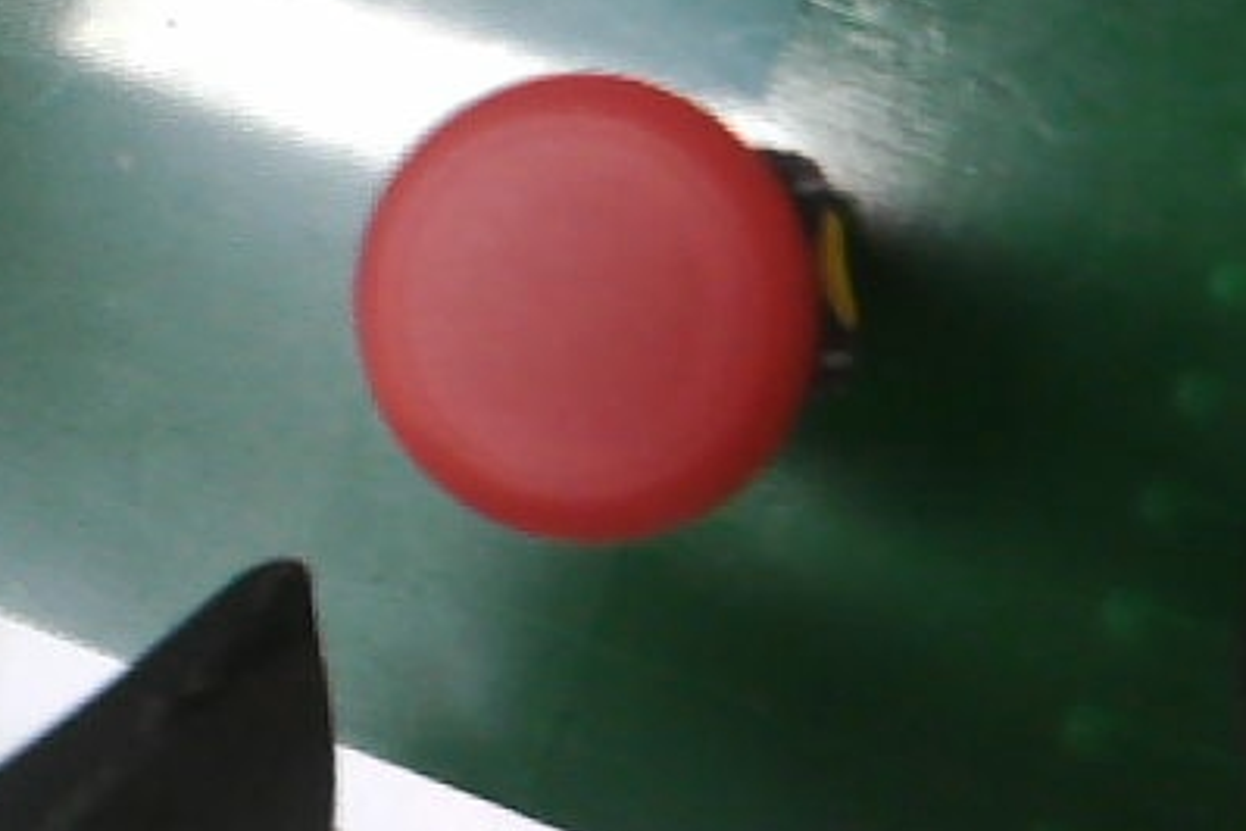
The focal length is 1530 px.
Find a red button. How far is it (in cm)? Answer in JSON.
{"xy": [585, 288], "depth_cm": 11.2}
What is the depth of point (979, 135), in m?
0.197
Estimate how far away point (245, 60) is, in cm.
20.3
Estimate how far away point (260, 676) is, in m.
0.099
